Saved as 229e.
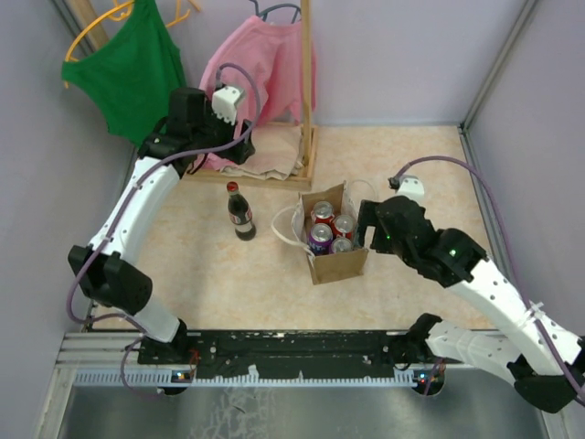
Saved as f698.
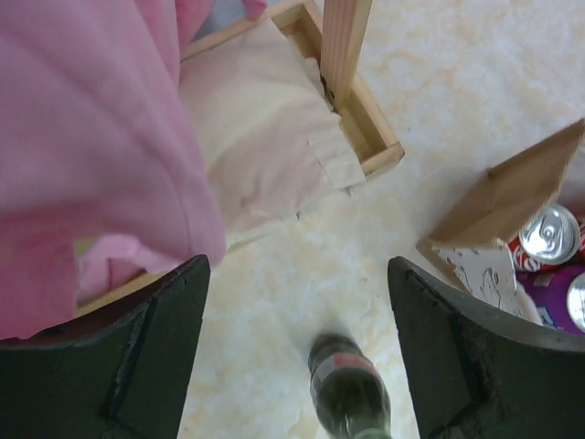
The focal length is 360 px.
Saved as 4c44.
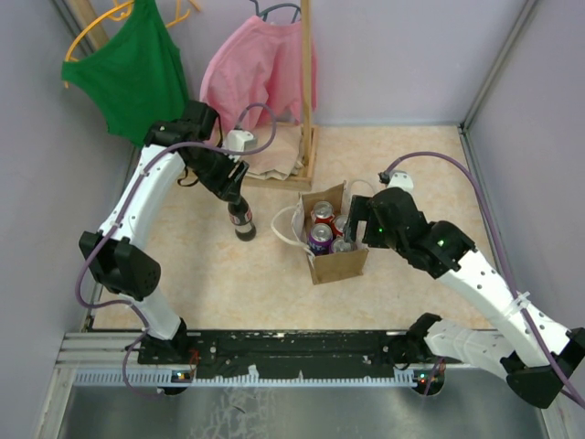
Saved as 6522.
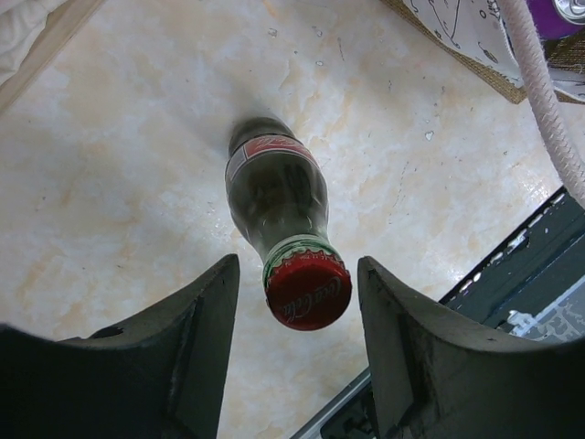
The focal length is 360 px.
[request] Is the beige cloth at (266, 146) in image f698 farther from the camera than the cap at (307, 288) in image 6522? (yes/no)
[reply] Yes.
